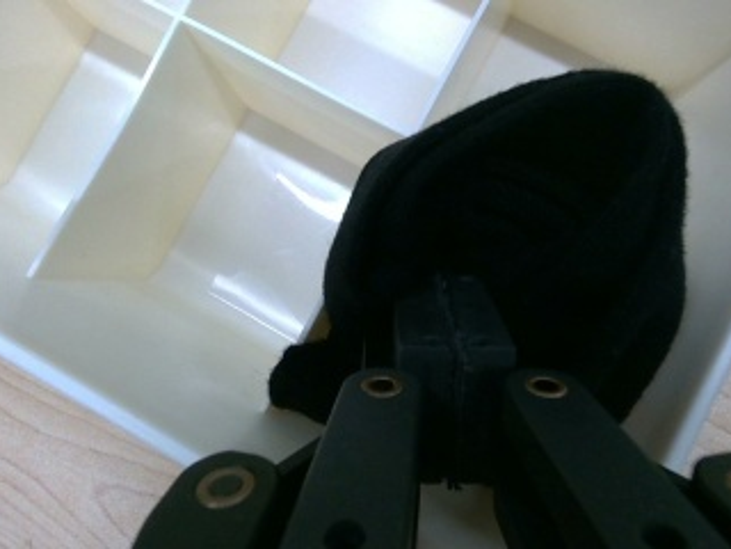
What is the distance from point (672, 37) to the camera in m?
0.121

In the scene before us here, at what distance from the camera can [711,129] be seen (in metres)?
0.112

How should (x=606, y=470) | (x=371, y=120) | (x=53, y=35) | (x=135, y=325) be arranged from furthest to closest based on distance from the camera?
(x=53, y=35), (x=135, y=325), (x=371, y=120), (x=606, y=470)

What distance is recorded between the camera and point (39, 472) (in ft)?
0.509

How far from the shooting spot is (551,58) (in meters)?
0.146

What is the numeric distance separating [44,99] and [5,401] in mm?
94

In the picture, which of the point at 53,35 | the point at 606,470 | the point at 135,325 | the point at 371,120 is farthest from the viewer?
the point at 53,35

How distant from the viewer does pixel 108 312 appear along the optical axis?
112mm

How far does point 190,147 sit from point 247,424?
87 mm

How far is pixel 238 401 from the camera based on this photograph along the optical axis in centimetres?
8.6

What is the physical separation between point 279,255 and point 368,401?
9.3cm

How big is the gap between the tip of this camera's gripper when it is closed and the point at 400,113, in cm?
6.8

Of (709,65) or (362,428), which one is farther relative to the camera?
(709,65)

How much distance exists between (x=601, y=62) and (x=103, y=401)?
0.499 feet

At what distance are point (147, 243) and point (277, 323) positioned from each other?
0.140ft

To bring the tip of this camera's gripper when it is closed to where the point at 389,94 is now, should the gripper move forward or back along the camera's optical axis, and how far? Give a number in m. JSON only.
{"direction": "forward", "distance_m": 0.039}

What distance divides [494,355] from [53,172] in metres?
0.152

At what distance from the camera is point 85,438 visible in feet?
0.507

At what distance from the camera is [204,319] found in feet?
0.486

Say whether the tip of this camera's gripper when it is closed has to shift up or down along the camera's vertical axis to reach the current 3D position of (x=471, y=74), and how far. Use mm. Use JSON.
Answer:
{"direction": "up", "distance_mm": 63}

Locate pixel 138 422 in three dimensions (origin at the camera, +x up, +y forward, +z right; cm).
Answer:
(-2.2, 7.5, -3.3)

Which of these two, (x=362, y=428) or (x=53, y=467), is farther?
(x=53, y=467)

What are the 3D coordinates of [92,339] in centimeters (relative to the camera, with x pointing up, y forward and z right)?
(-1.2, 9.4, -5.1)

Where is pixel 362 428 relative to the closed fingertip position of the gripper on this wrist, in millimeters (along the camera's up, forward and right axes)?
(-12, -51, -15)

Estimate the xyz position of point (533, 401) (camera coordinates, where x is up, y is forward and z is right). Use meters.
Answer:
(-0.017, 0.065, 0.023)

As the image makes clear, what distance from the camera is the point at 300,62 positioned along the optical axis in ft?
0.505
